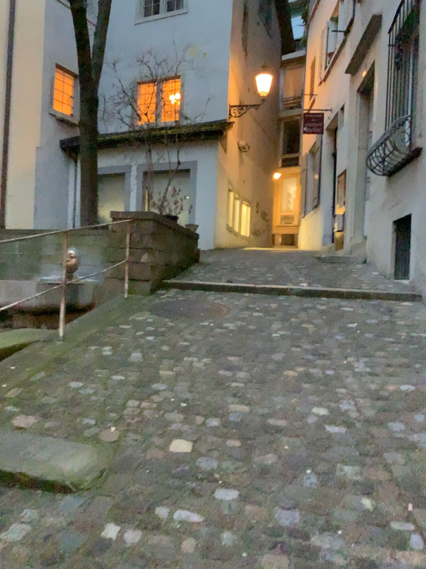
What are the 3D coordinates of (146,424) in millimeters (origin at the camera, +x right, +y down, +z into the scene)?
(-323, 718, 2328)

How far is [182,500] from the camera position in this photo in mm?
1816

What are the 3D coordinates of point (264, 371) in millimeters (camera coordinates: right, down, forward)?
(333, 596, 3039)

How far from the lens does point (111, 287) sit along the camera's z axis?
4914 millimetres

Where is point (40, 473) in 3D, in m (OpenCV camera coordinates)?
(-0.70, 0.79, 1.93)

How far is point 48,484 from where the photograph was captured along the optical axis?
74.5 inches

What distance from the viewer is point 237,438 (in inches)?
88.5

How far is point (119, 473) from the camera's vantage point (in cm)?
195

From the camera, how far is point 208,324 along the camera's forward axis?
3.95 meters

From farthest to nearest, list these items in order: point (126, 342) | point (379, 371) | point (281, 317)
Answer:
point (281, 317) > point (126, 342) > point (379, 371)

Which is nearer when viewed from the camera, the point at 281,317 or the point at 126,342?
the point at 126,342

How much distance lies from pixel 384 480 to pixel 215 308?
2.57 metres

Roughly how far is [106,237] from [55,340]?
1726 millimetres

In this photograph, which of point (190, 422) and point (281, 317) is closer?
point (190, 422)

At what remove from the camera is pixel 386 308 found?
4.47m

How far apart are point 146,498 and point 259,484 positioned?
0.46m

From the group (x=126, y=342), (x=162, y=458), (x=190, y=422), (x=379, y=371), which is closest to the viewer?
(x=162, y=458)

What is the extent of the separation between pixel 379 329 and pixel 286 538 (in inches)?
103

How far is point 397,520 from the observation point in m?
1.75

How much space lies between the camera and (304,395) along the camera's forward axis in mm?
2727

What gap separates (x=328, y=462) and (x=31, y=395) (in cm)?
156

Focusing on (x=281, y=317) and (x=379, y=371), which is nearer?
(x=379, y=371)

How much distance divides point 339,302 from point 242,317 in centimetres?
114
